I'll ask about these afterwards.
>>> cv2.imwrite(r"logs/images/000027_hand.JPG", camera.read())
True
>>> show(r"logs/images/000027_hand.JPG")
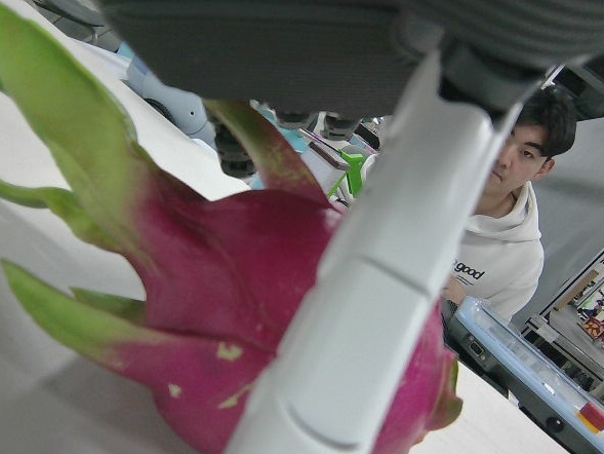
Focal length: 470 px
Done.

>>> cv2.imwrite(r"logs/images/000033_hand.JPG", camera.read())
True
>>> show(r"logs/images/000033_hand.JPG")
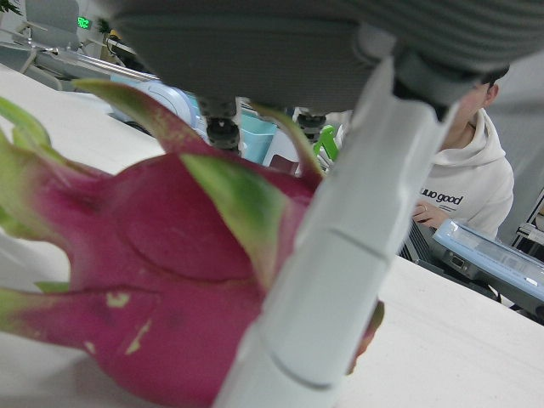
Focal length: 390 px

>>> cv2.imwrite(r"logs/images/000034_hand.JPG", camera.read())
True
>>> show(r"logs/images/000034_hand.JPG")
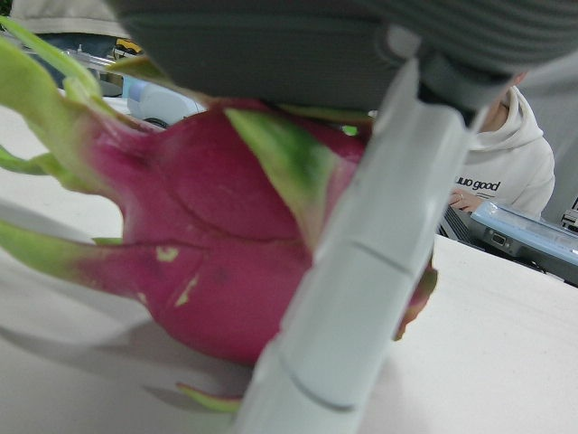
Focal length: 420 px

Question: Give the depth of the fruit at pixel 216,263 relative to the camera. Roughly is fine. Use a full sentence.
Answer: The camera is separated from the fruit at pixel 216,263 by 122 millimeters.

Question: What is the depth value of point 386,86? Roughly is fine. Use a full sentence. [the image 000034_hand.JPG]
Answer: From where the picture was taken, point 386,86 is about 88 millimeters away.

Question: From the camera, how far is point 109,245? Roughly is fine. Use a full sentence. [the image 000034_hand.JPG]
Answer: The distance from the camera to point 109,245 is 131 millimeters.

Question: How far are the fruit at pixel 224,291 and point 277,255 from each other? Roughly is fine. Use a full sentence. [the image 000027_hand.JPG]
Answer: Going straight from the fruit at pixel 224,291 to point 277,255 covers 18 millimeters.

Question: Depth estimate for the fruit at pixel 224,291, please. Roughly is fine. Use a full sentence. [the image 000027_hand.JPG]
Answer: The distance between the camera and the fruit at pixel 224,291 comes out to 131 millimeters.

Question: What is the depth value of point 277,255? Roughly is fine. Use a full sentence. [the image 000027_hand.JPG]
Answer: Point 277,255 is at a depth of 135 millimeters.

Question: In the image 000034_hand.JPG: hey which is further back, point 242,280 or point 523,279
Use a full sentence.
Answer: Between point 242,280 and point 523,279, the one lying at greater depth is point 523,279.

